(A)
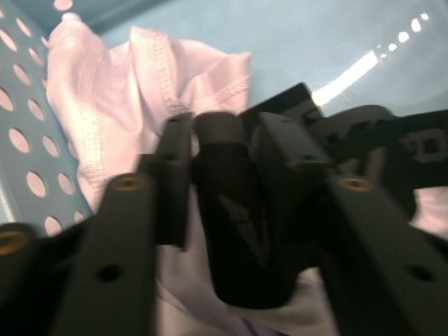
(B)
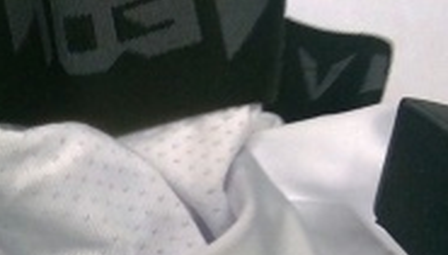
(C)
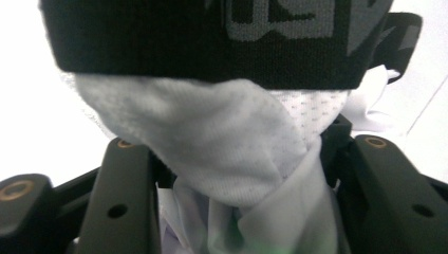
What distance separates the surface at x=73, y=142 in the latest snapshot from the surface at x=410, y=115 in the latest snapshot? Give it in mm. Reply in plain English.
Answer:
As the crow flies, the surface at x=73, y=142 in the latest snapshot to the surface at x=410, y=115 in the latest snapshot is 178 millimeters.
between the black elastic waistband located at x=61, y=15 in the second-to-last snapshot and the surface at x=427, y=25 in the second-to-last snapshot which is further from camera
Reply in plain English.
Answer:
Of the black elastic waistband located at x=61, y=15 in the second-to-last snapshot and the surface at x=427, y=25 in the second-to-last snapshot, the one sitting further away is the surface at x=427, y=25 in the second-to-last snapshot.
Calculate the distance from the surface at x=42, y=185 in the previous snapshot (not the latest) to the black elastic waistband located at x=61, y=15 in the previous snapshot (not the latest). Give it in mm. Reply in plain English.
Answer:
In the real scene, the surface at x=42, y=185 in the previous snapshot (not the latest) and the black elastic waistband located at x=61, y=15 in the previous snapshot (not the latest) are separated by 42 millimeters, point to point.
